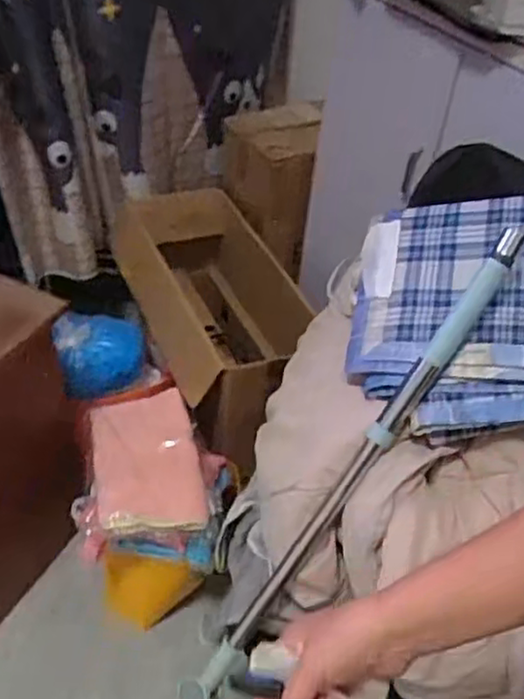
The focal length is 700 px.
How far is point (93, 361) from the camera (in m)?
1.381
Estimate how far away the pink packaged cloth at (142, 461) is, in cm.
130.6
